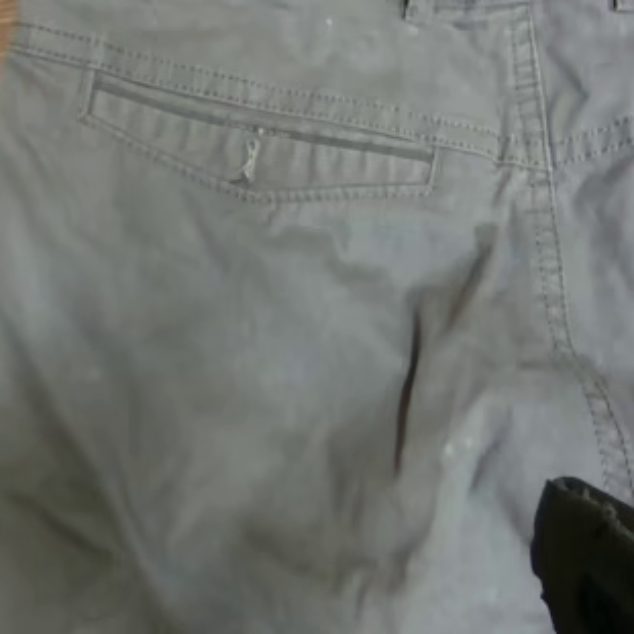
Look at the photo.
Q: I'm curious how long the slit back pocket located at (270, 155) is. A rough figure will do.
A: 138 millimetres
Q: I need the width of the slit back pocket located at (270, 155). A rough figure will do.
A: 35 millimetres
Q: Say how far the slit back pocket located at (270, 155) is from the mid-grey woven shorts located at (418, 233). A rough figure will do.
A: 65 millimetres
